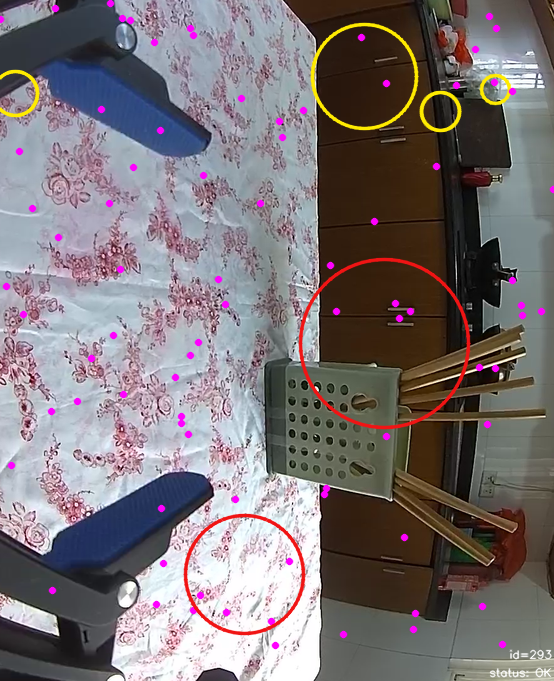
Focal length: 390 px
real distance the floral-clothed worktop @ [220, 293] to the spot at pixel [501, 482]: 2.2 metres
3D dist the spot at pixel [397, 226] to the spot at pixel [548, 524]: 2.0 metres
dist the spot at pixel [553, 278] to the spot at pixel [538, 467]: 1.1 metres
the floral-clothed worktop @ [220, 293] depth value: 0.3 metres
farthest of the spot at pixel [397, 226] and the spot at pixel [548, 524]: the spot at pixel [548, 524]
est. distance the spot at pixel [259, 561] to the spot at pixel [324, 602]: 1.8 metres
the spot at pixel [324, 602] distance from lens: 1.8 metres
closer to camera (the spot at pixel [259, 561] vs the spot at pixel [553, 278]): the spot at pixel [259, 561]
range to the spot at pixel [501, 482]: 1.8 metres
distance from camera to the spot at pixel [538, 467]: 1.7 metres
